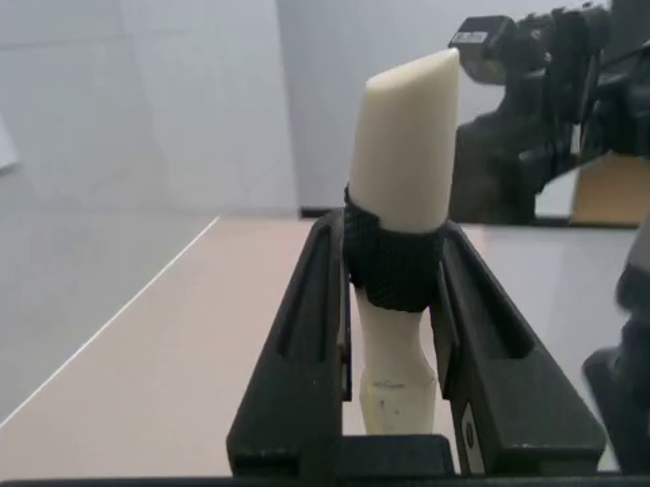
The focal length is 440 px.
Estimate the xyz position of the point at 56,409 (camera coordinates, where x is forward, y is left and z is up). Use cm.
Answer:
(54.0, 32.1, -19.9)

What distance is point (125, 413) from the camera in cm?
52.7

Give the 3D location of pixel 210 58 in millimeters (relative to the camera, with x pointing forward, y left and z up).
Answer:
(985, 250, 405)

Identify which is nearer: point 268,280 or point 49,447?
point 49,447

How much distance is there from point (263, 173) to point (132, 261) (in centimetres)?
62.6

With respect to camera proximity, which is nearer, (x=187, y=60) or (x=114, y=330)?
(x=114, y=330)

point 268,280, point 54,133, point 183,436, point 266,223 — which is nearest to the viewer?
point 183,436

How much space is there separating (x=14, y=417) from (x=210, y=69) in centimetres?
75.2

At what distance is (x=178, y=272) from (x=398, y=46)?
1.27 meters

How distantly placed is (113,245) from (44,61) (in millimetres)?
280

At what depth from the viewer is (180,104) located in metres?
0.89

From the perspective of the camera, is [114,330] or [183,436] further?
[114,330]

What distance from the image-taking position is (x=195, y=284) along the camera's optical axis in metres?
0.77

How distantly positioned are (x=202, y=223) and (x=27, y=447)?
58.0 centimetres

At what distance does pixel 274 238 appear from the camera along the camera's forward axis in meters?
0.91

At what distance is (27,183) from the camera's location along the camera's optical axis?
575 millimetres

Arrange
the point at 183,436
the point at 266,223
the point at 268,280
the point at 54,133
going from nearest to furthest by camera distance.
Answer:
the point at 183,436 → the point at 54,133 → the point at 268,280 → the point at 266,223

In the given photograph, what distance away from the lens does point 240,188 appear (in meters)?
1.19

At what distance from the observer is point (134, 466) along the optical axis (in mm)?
463

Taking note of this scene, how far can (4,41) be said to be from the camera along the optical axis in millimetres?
535

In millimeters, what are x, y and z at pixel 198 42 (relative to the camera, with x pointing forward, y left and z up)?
(929, 261, 415)

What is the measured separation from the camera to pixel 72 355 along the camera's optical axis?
65.8cm

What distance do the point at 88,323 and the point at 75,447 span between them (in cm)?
23.5
